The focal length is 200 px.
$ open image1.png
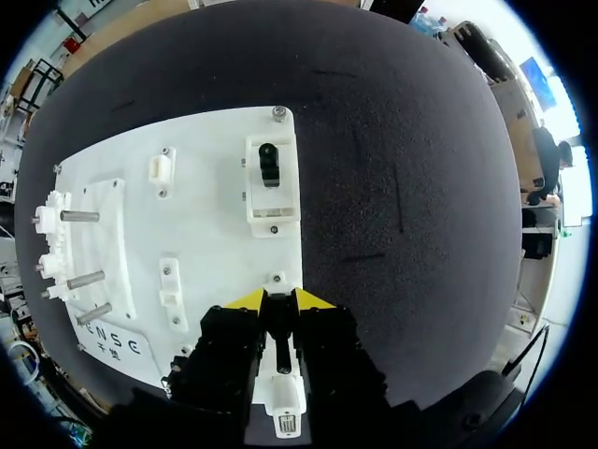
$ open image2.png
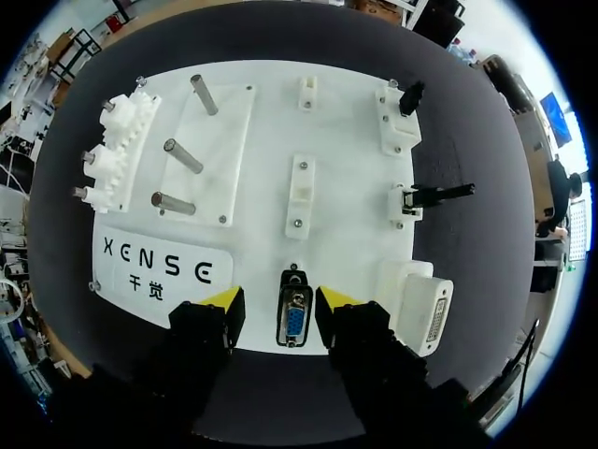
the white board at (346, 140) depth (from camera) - 14.0 centimeters
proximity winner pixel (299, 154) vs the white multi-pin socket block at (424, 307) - the white multi-pin socket block at (424, 307)
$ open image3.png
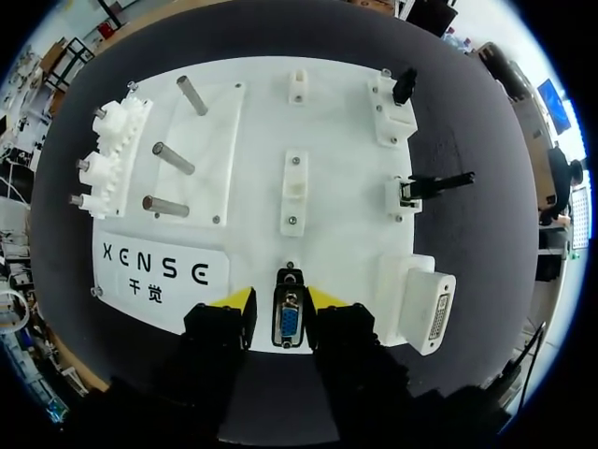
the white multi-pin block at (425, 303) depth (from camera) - 7.7 centimeters
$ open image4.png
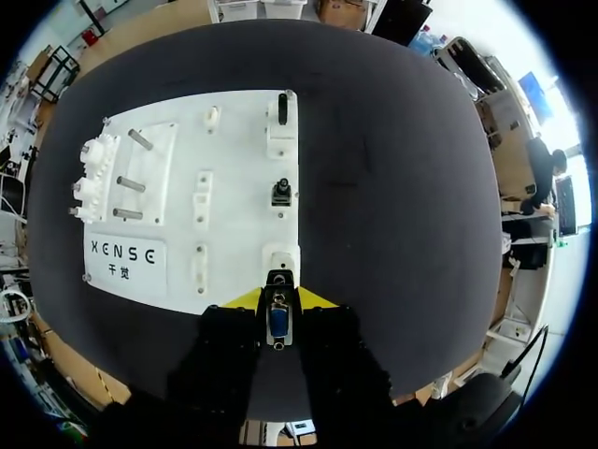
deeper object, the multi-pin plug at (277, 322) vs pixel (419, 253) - pixel (419, 253)
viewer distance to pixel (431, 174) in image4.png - 21.7 centimeters
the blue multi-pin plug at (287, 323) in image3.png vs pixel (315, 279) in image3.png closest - the blue multi-pin plug at (287, 323) in image3.png
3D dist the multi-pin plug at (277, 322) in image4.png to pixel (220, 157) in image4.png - 16.5 centimeters
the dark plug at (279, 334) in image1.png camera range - 8.9 centimeters
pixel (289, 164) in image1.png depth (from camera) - 10.6 centimeters
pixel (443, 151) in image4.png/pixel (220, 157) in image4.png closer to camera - pixel (220, 157) in image4.png
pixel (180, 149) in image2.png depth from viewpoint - 9.4 centimeters
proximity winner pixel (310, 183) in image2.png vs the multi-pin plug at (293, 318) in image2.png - the multi-pin plug at (293, 318) in image2.png
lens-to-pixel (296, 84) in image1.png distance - 13.7 centimeters
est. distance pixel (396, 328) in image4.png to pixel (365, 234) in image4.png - 13.5 centimeters
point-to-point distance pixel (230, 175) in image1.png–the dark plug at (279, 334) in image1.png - 10.0 centimeters
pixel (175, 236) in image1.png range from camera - 12.1 centimeters
